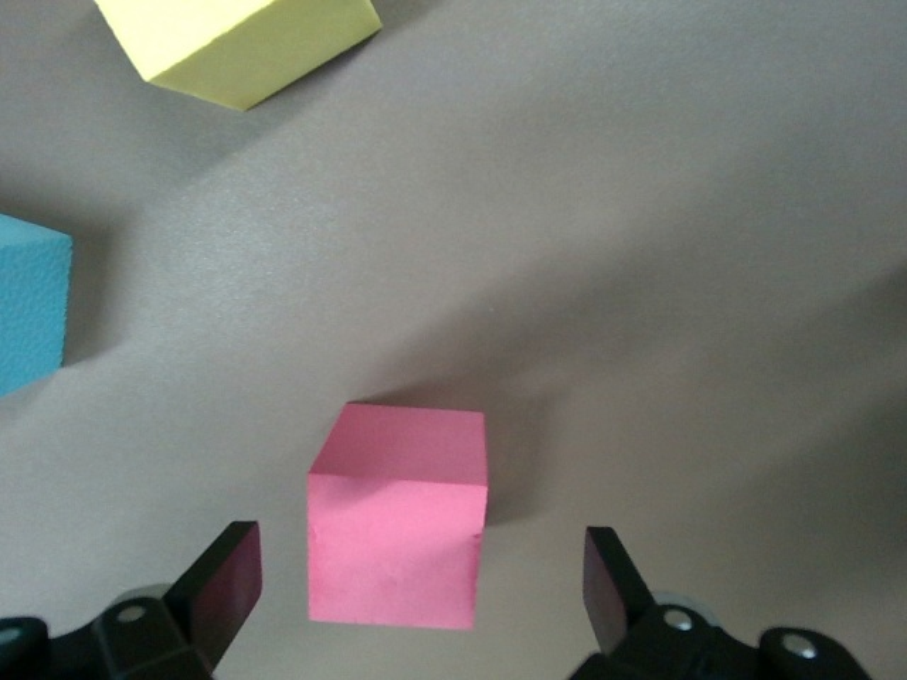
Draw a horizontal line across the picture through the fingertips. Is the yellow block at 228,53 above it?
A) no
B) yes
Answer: B
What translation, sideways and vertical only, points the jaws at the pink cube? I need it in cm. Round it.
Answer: left by 1 cm; up by 2 cm
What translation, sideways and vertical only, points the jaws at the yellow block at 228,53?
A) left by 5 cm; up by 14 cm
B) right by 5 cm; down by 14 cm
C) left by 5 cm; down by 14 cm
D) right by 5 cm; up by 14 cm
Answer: A
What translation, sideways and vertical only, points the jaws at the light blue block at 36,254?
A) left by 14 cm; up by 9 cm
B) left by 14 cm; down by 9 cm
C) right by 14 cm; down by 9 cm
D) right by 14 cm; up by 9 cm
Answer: A
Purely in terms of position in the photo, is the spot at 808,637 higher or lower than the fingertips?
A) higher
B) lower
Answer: B
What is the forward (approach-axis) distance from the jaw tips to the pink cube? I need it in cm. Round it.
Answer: 2 cm
